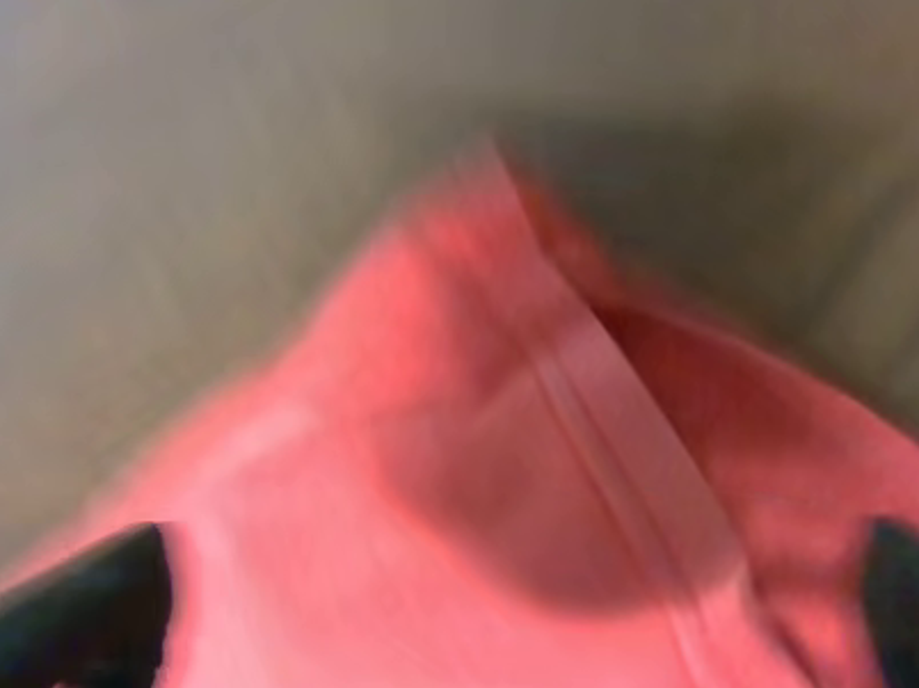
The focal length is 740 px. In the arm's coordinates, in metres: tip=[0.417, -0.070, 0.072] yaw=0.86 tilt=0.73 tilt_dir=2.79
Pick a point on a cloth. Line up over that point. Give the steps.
Cloth: pixel (520, 508)
Spot straight below the gripper: (609, 548)
Gap right in the image ≈ -0.021 m
Gap up in the image ≈ 0.009 m
Image right, in the arm's axes = (cos(yaw), sin(yaw)) = (cos(0.86), sin(0.86)) = (0.652, 0.758)
Image up, in the arm's axes = (-sin(yaw), cos(yaw)) = (-0.758, 0.652)
Move = gap right · image right + gap up · image up = -0.021 · (0.652, 0.758) + 0.009 · (-0.758, 0.652) = (-0.021, -0.010) m
New position = tip + move = (0.417, -0.070) + (-0.021, -0.010) = (0.396, -0.080) m
Distance to move = √((-0.021)² + (-0.010)²) = 0.023 m
Already lined up (within 0.02 m)? 0.023 ≥ 0.02, so no
